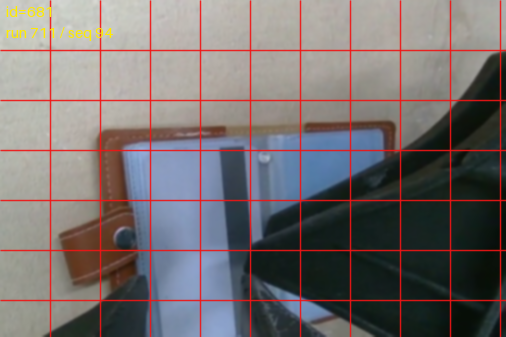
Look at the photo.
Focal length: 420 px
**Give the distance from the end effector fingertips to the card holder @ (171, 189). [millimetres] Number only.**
47

